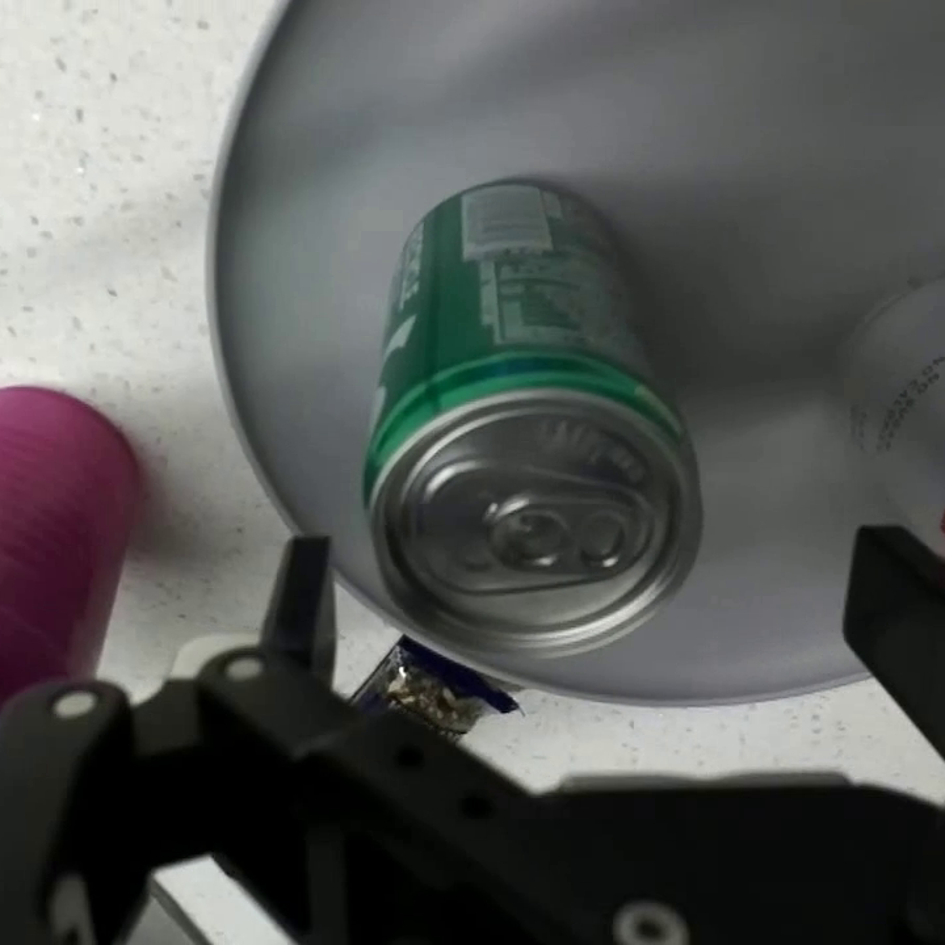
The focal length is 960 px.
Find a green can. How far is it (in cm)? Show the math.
Location: (528, 470)
Endpoints: (366, 456), (660, 390)
Apparent size = sqrt((660 - 366)^2 + (456 - 390)^2) = 301 px
True size: about 4.7 cm
Distance from the camera = focal length * true size / apparent size = 960 * 4.7 / 301 = 15.0 cm
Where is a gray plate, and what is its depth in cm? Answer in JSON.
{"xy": [819, 152], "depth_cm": 22.3}
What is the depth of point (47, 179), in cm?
23.3
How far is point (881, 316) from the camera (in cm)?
24.2
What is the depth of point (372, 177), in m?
0.23
